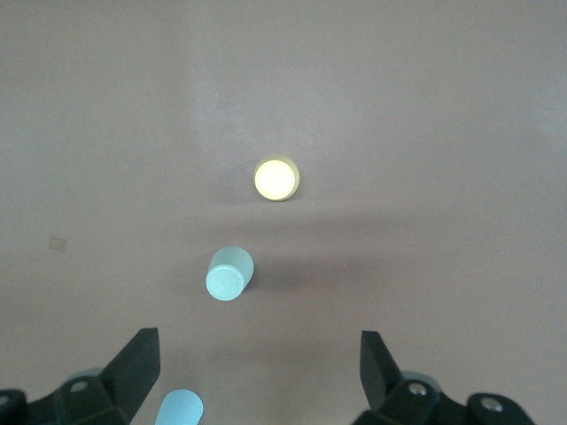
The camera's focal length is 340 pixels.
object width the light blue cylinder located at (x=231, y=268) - 7 centimetres.
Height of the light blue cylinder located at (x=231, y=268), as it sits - 8 centimetres.
